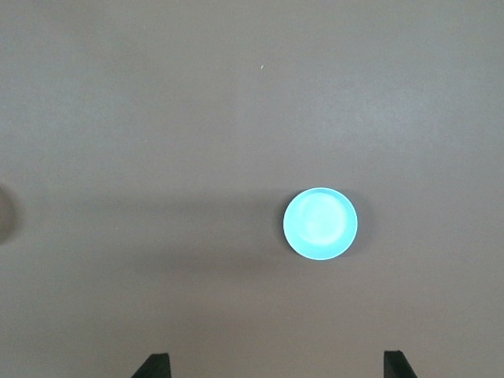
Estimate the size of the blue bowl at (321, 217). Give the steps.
True size ≈ 12.3 cm
Edge pixels: (283, 224), (357, 224)
Size in the image = 357 - 283 = 74 px
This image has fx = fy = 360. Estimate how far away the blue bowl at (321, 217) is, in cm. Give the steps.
Distance = focal length × true size / size in the image = 360 × 12.3 / 74 = 59.8 cm
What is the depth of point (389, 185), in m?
0.614
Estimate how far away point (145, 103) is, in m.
0.601
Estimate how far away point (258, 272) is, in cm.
65.3
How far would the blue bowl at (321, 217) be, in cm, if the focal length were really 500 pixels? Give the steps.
Distance = focal length × true size / size in the image = 500 × 12.3 / 74 = 83.1 cm
